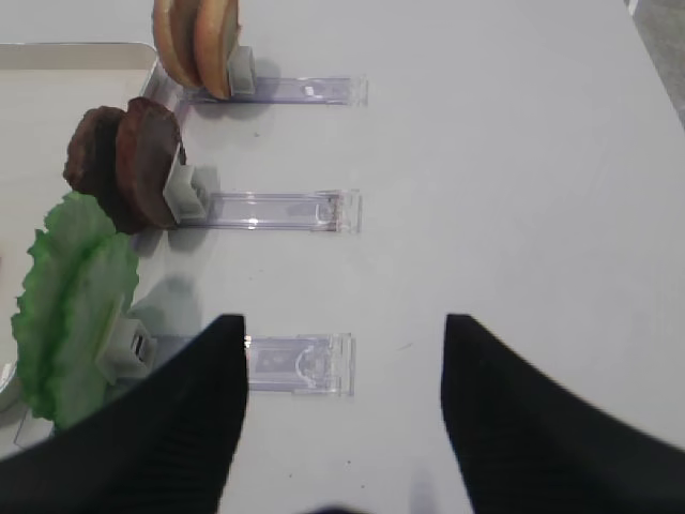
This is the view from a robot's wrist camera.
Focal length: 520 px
Q1. Checking: how far is pixel (119,434) from my camera right now? Use centimeters.
A1. About 7.1 centimeters

Q2. Say how far pixel (545,134) is from pixel (119,434). Use centimeters.
A2. About 44.6 centimeters

Q3. how far between pixel (515,413) and pixel (160,229)
Use centimeters.
A3. About 36.7 centimeters

Q4. How far apart, point to point, are pixel (645,406) and pixel (105,203)? Use centimeters.
A4. About 35.9 centimeters

Q5. Guess how far pixel (645,406) is from the lens. Use centimeters.
A5. About 31.2 centimeters

Q6. How far back from the lens is pixel (160,229)? Use centimeters.
A6. About 40.3 centimeters

Q7. Estimate the distance between the camera and pixel (515,413). Use centimeters.
A7. About 7.8 centimeters

